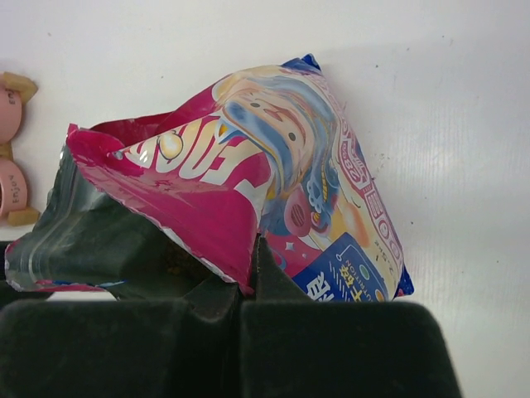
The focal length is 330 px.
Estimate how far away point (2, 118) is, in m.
0.517
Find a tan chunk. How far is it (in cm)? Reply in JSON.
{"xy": [28, 215], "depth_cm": 54.3}
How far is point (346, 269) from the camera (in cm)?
20.9
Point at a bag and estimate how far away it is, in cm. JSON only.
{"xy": [260, 155], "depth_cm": 14.7}
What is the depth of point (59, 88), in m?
0.535
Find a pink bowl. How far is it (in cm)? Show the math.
Location: (10, 99)
Edges: (11, 90), (11, 138)
Size in the image = 138 - 90 = 48 px
Real size ~ 8.0 cm
Depth = focal length * real size / size in the image = 330 * 8.0 / 48 = 55.0 cm
